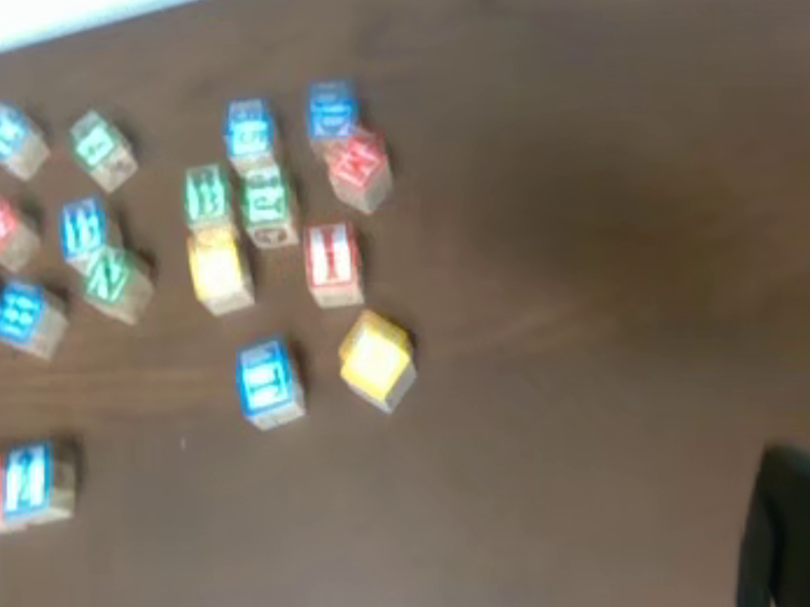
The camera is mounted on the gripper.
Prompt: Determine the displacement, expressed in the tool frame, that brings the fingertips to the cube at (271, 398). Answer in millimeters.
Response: left: 41 mm, down: 184 mm, forward: 288 mm

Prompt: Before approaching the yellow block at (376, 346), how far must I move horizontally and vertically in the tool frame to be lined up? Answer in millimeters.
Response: right: 19 mm, down: 157 mm

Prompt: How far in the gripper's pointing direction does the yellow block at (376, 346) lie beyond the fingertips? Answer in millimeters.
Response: around 300 mm

